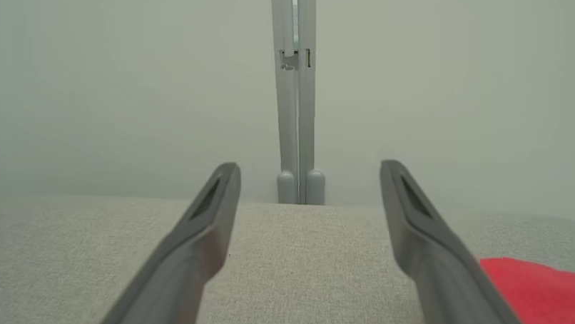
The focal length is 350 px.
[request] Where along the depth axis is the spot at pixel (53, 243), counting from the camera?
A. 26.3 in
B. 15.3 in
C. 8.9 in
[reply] B
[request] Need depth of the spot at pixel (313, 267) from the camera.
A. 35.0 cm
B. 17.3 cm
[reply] A
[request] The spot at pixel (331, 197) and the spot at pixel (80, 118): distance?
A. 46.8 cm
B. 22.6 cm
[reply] A
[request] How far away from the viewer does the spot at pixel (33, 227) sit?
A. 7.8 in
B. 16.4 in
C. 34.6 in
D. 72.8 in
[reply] B
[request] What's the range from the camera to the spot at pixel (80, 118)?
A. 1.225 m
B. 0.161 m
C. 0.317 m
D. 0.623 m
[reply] D
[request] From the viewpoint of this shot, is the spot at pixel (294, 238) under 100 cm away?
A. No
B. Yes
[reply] B
